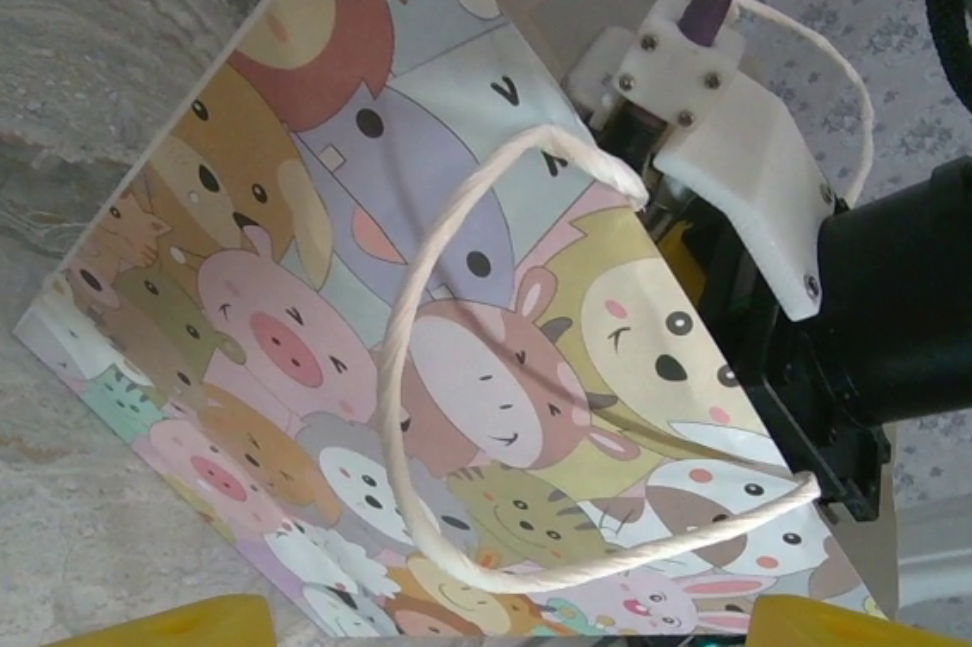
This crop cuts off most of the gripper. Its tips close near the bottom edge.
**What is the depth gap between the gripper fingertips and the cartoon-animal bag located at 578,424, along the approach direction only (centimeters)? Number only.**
8.2

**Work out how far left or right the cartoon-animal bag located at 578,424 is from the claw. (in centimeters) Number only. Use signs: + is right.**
1.8

